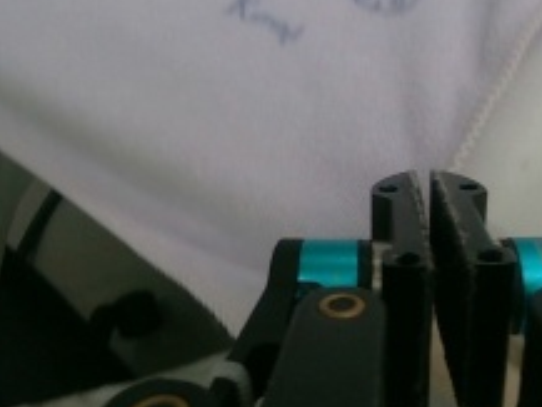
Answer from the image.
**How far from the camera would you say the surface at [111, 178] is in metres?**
0.153

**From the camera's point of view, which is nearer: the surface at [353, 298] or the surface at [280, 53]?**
surface at [353, 298]

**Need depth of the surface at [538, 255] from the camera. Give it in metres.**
0.074

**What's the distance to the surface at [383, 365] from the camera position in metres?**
0.059

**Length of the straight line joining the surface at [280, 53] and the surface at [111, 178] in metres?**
0.056

